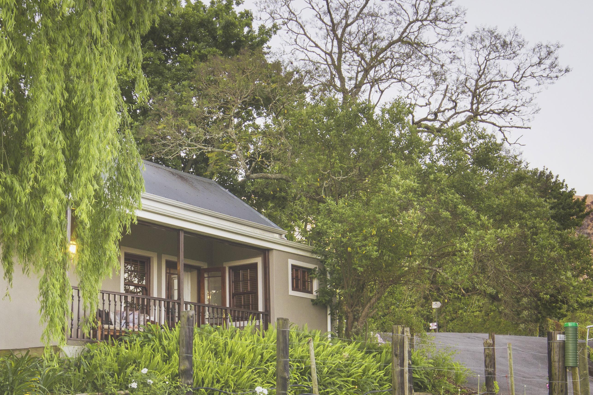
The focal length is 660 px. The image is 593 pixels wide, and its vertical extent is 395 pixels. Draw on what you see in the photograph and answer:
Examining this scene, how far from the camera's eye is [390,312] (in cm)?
1722

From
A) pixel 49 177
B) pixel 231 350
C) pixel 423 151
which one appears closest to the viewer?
pixel 49 177

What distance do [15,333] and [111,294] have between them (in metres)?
1.92

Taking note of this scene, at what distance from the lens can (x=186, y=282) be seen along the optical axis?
52.8ft

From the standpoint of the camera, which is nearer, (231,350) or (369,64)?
(231,350)

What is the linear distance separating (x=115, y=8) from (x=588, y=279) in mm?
20442

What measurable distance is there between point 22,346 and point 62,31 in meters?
5.90

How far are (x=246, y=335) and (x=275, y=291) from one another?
4.52 metres

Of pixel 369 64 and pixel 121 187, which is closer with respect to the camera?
pixel 121 187

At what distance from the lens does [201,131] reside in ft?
66.0

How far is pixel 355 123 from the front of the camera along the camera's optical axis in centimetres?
1785

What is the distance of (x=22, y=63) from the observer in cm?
650

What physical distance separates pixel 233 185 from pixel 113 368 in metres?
15.2

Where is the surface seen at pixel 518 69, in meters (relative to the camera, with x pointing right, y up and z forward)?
(7.97, 4.60, 25.64)

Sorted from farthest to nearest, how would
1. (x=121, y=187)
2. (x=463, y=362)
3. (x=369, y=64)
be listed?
1. (x=369, y=64)
2. (x=463, y=362)
3. (x=121, y=187)

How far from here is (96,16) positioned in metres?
6.76

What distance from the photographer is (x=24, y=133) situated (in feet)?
23.0

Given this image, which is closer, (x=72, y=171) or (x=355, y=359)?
(x=72, y=171)

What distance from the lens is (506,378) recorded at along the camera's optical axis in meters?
13.9

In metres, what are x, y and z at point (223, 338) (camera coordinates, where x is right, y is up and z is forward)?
(-1.16, -2.25, 10.30)

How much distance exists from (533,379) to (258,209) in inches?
475

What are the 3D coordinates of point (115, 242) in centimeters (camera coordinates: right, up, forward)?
(-211, -53, 749)

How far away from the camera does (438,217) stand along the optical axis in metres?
16.7
